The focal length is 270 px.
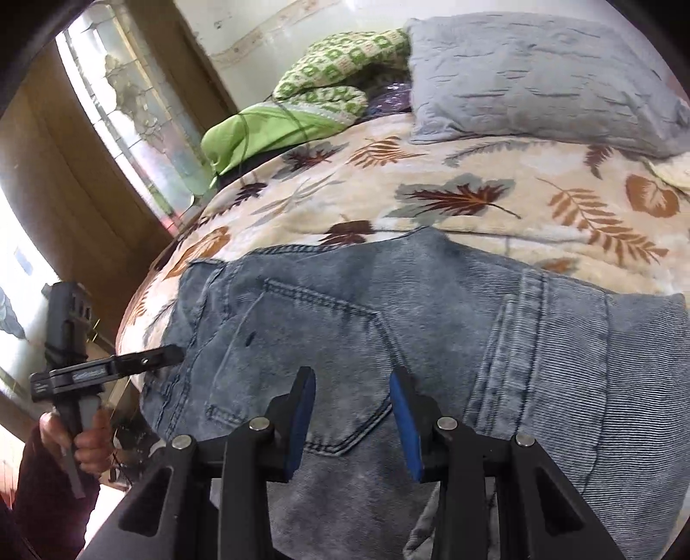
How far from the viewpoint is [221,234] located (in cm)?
41.8

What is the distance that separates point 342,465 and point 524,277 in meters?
0.165

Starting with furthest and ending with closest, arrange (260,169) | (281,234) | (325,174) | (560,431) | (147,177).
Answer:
(147,177) → (260,169) → (325,174) → (281,234) → (560,431)

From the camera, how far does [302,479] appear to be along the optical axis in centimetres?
12.5

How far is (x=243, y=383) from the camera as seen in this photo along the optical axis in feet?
0.546

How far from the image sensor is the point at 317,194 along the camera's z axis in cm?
36.2

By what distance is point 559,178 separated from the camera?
234 mm

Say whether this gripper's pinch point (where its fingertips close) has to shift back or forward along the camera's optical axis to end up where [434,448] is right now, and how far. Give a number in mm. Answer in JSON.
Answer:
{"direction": "back", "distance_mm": 59}

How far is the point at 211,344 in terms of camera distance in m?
0.197

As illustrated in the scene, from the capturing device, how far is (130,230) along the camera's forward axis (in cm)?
66.2

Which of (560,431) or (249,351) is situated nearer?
(560,431)

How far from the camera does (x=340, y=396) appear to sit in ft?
0.507

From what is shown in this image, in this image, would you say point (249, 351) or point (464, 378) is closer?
point (464, 378)

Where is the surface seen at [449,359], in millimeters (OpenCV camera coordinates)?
(58, 32, 144)

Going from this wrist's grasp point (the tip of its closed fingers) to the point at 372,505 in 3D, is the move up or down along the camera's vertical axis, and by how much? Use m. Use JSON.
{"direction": "down", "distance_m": 0.066}

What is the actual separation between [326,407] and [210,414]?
0.086 meters

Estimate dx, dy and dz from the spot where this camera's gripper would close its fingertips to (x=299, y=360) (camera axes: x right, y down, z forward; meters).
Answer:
(-0.035, 0.001, 0.044)

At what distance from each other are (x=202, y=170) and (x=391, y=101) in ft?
2.614

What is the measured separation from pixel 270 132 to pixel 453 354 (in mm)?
603

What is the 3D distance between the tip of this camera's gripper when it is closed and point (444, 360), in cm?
5.6

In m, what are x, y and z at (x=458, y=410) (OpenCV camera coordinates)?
(0.057, 0.056, 0.124)

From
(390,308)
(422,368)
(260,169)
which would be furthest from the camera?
(260,169)

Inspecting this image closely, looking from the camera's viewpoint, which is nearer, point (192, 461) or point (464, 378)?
point (192, 461)

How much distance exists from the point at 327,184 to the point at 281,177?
194mm

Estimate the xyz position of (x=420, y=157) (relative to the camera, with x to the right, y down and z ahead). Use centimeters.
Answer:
(11.3, -23.4, 36.7)

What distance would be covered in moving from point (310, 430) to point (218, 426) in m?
0.066

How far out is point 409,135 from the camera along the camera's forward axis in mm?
439
